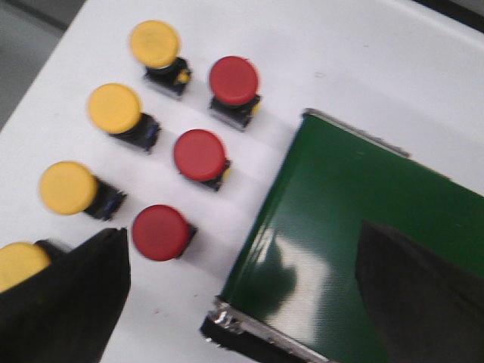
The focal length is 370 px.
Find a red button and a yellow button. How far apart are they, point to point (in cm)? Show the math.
Red button: pixel (232, 79), depth ≈ 27.4 cm
Yellow button: pixel (153, 41), depth ≈ 27.8 cm
Difference in the image plane ≈ 6.5 cm
Depth difference = 27.8 − 27.4 = 0.4 cm
Total distance = √(difference in the image plane² + depth difference²) = √(6.5² + 0.4²) = 6.5 cm
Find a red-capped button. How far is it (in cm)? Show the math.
Pixel: (199, 153)
Edges: (199, 129), (199, 181)
Span in the image = 181 − 129 = 52 px
True span ≈ 3.7 cm
Distance from the camera = focal length × true span / span in the image = 370 × 3.7 / 52 = 26.3 cm
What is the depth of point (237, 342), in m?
0.245
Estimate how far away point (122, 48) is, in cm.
35.7
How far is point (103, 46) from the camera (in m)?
0.357
